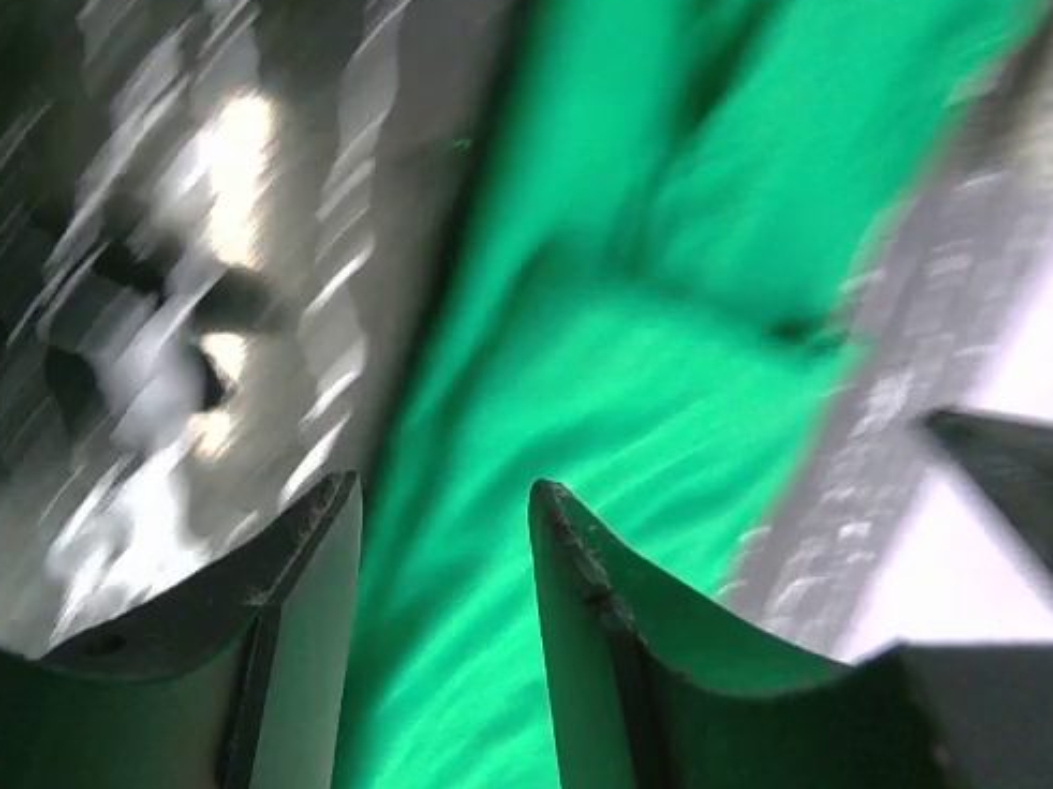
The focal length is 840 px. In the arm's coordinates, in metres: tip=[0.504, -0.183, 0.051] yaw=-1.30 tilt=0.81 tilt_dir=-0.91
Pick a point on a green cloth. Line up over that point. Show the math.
Green cloth: pixel (764, 37)
Spot straight below the gripper: (337, 420)
Offset right in the picture ≈ 0.126 m
Offset up in the picture ≈ 0.059 m
Picture right, in the arm's axes = (cos(yaw), sin(yaw)) = (cos(-1.30), sin(-1.30)) = (0.267, -0.964)
Picture up, in the arm's axes = (-sin(yaw), cos(yaw)) = (0.964, 0.267)
Move = offset right × picture right + offset up × picture up = 0.126 × (0.267, -0.964) + 0.059 × (0.964, 0.267) = (0.091, -0.106) m
New position = tip + move = (0.504, -0.183) + (0.091, -0.106) = (0.595, -0.289) m
Distance to move = √(0.091² + (-0.106)²) = 0.140 m
Lined up already (within 0.02 m)? 0.140 ≥ 0.02, so no
